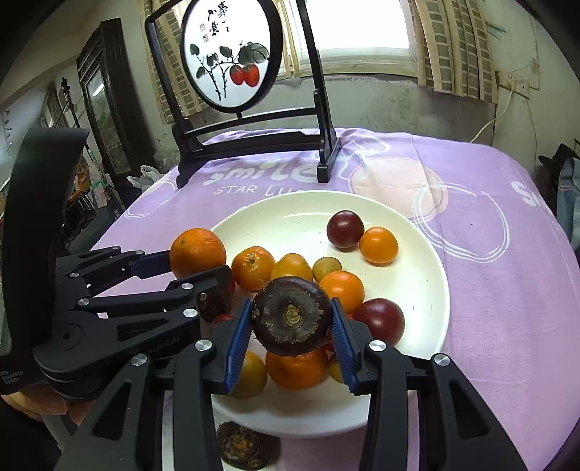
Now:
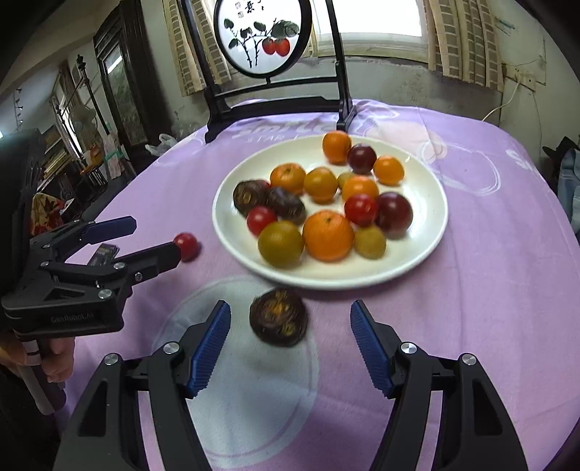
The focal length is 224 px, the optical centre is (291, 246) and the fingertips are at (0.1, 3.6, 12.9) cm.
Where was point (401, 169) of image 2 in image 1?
[395, 243]
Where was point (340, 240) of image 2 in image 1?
[310, 376]
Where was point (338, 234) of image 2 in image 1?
[308, 368]
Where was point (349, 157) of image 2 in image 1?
[329, 228]
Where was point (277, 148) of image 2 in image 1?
[246, 212]
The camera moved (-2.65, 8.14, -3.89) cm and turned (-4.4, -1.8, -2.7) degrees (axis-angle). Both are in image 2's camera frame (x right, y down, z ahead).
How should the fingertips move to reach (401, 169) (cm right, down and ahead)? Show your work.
Match in image 1: (395, 243)
Lens distortion: too large to triangulate
Estimated depth ~ 23.3 cm
Right of the camera ~ 13.2 cm
Down from the camera ~ -9.3 cm
Offset = (right, down, depth) - fingertips = (13.2, -9.3, 23.3) - (0.1, 3.6, 12.9) = (13.1, -12.9, 10.4) cm
Would closing now pinch that exact spot? no
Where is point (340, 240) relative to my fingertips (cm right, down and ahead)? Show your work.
Match in image 1: (310, 376)
Lens distortion: too large to triangulate
Estimated depth ~ 17.6 cm
Right of the camera = (x - centre x) * depth / focal length = (340 - 291) * 17.6 / 224 = 3.9 cm
Down from the camera = (y - centre y) * depth / focal length = (240 - 246) * 17.6 / 224 = -0.5 cm
Offset = (right, down, depth) - fingertips = (3.9, -0.5, 17.6) - (0.1, 3.6, 12.9) = (3.8, -4.1, 4.7) cm
Would closing now pinch that exact spot? no
